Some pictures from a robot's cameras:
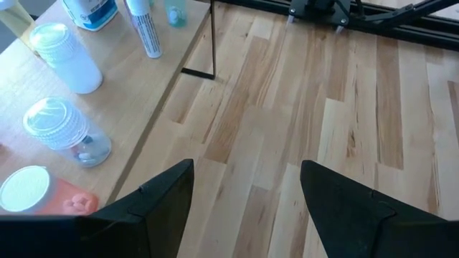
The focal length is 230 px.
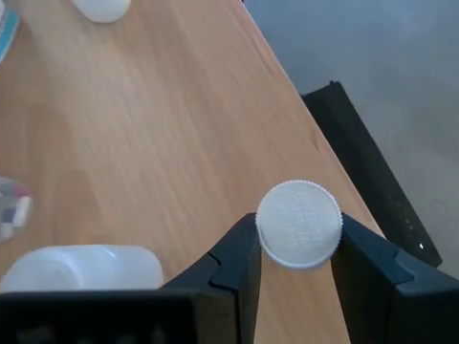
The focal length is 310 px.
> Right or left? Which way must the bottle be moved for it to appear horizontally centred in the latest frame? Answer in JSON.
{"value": "right"}
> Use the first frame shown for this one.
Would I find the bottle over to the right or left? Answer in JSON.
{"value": "left"}
